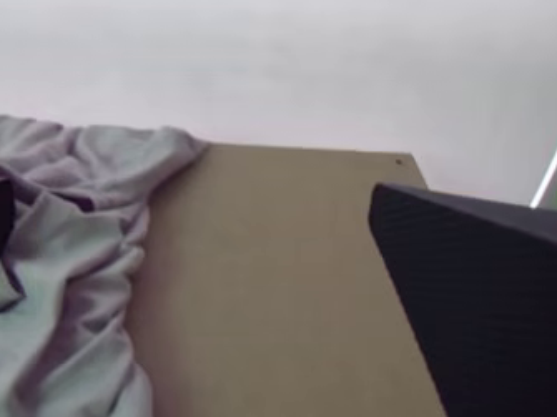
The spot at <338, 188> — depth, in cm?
approx. 56.5 cm
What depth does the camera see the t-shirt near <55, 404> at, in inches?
approx. 12.6 in
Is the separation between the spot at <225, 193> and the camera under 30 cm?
no
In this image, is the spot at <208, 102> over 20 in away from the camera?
yes
